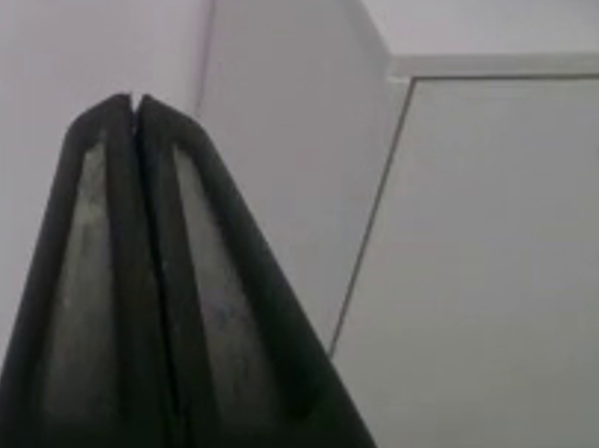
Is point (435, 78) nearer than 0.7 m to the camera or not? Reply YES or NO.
YES
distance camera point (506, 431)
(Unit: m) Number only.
0.500
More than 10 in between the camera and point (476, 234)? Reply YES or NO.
YES
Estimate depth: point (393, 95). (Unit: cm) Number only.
33.3
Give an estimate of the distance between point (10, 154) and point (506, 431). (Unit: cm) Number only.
35.8
